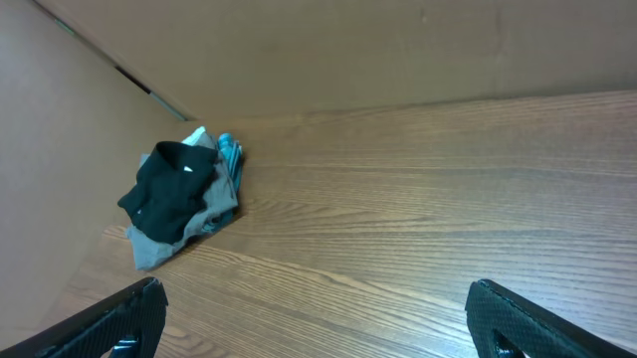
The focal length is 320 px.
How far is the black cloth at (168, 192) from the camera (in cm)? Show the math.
True span ≈ 21.4 cm
Edges: (141, 231), (201, 146)
Apparent span = sqrt((201 - 141)^2 + (231 - 146)^2) = 104 px
Distance from the camera = focal length * true span / apparent span = 320 * 21.4 / 104 = 65.8 cm
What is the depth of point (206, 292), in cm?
61.4
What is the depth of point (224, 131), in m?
0.914
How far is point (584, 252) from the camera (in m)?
0.402
